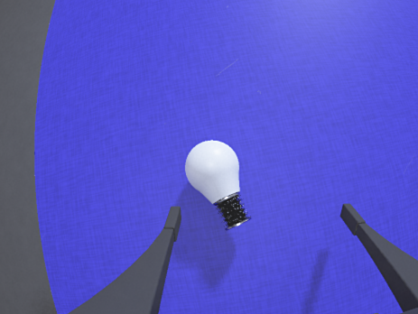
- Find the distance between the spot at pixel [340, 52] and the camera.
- About 17.5 centimetres
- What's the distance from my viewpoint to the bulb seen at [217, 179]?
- About 13.2 centimetres
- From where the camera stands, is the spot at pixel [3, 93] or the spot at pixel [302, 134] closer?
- The spot at pixel [302, 134]
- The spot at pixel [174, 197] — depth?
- About 16.0 centimetres
